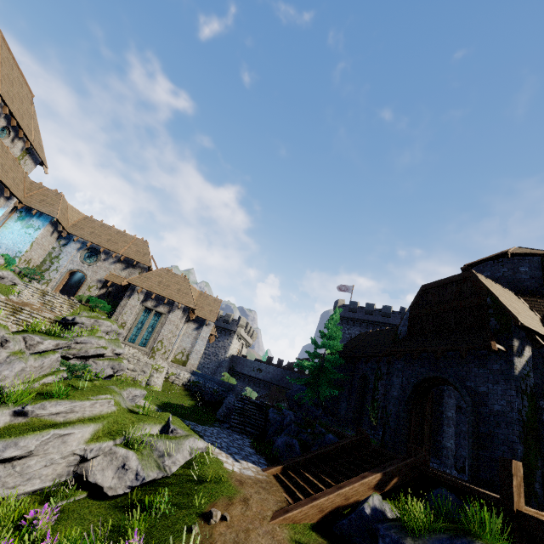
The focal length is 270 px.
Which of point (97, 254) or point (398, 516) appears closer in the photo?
point (398, 516)

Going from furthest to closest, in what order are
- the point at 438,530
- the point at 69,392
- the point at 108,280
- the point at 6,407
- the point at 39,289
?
the point at 108,280, the point at 39,289, the point at 69,392, the point at 6,407, the point at 438,530

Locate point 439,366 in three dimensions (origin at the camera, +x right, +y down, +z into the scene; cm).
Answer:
(797, 452, 1298)

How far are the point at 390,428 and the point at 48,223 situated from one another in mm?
31971

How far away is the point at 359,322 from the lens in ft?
141

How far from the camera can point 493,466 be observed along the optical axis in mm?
9430

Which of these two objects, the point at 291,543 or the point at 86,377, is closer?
the point at 291,543

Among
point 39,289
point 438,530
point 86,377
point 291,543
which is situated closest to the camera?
point 438,530

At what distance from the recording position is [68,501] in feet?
24.7

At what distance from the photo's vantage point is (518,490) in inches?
265

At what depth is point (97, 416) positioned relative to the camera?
9172mm

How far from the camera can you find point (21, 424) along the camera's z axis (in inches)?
305

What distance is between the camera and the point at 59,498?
741cm

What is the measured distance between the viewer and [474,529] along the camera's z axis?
5.91 metres

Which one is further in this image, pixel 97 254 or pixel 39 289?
pixel 97 254

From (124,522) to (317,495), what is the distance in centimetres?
525

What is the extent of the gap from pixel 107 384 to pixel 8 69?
98.8 ft

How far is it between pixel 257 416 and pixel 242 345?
36906 mm

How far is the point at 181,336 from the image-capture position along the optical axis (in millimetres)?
28938

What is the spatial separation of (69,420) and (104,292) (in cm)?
2226

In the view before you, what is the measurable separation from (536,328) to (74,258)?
116 feet

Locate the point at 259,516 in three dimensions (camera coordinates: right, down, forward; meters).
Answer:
(-0.34, 6.73, 7.49)

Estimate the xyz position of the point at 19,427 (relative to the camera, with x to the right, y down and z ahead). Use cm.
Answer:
(-687, 424, 739)
